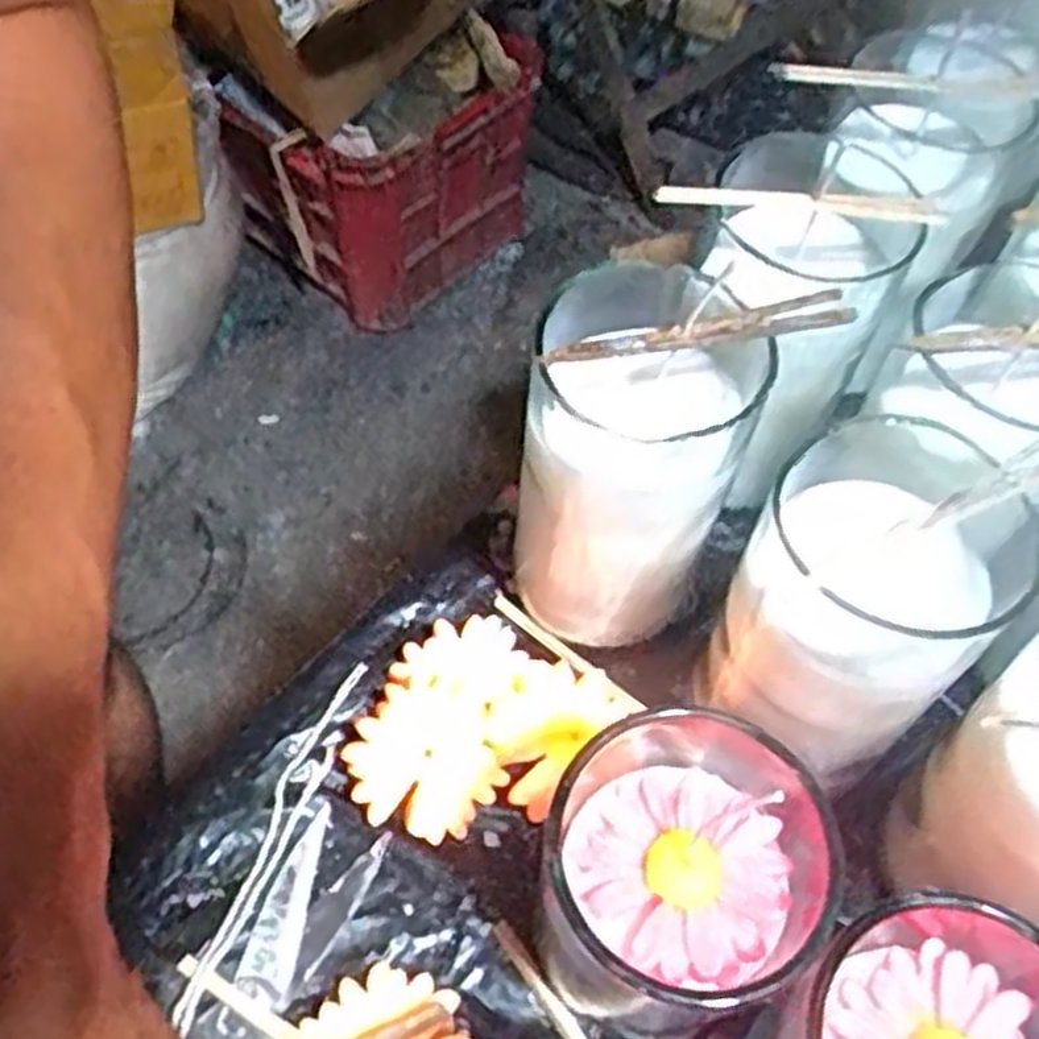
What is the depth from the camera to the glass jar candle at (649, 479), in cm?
34.1
